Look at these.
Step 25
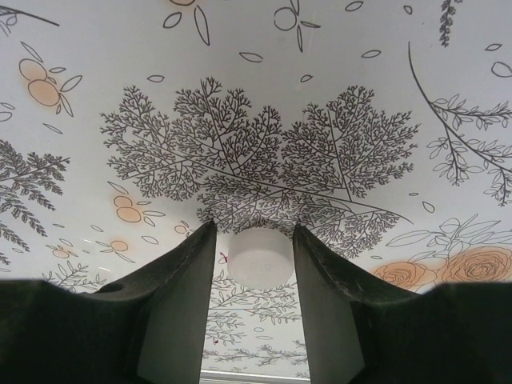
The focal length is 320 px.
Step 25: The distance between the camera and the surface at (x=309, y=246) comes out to 11.3 centimetres.
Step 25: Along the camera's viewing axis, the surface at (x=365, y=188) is 13.3 centimetres out.
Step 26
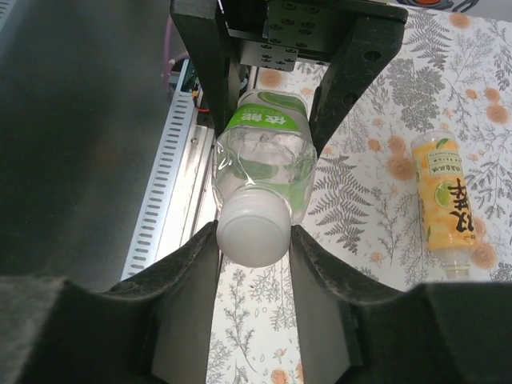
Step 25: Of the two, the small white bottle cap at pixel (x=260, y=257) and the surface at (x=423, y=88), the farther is the small white bottle cap at pixel (x=260, y=257).
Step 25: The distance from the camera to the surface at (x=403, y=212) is 14.1 centimetres.
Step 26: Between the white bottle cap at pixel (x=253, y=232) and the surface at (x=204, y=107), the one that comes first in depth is the white bottle cap at pixel (x=253, y=232).
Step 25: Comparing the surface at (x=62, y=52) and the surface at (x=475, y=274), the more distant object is the surface at (x=475, y=274).
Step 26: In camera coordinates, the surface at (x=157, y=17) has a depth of 59.0 centimetres.
